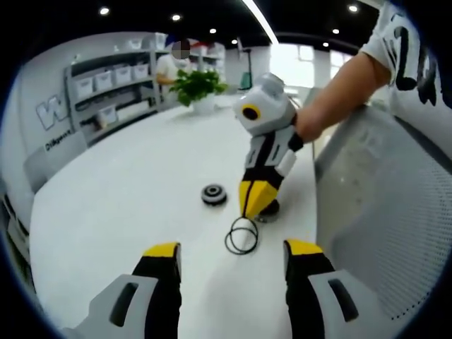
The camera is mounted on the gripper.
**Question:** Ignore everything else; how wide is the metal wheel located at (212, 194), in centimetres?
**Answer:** 4.0 cm

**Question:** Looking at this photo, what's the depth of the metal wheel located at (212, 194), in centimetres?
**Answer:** 24.0 cm

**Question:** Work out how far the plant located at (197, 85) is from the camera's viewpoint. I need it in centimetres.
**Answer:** 73.5 cm

